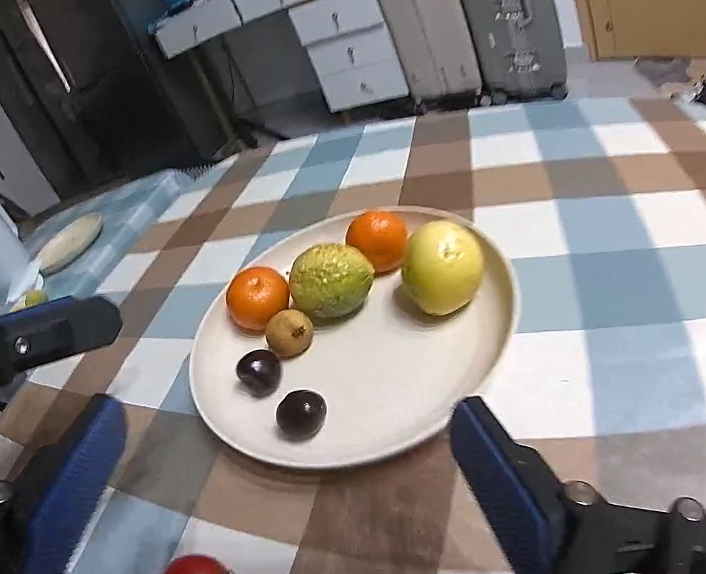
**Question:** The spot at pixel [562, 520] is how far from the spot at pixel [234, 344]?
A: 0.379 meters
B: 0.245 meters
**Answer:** B: 0.245 meters

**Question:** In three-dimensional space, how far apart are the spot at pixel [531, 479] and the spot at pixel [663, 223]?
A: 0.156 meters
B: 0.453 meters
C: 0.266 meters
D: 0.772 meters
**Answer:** C: 0.266 meters

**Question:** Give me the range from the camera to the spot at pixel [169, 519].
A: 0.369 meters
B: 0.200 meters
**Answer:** B: 0.200 meters

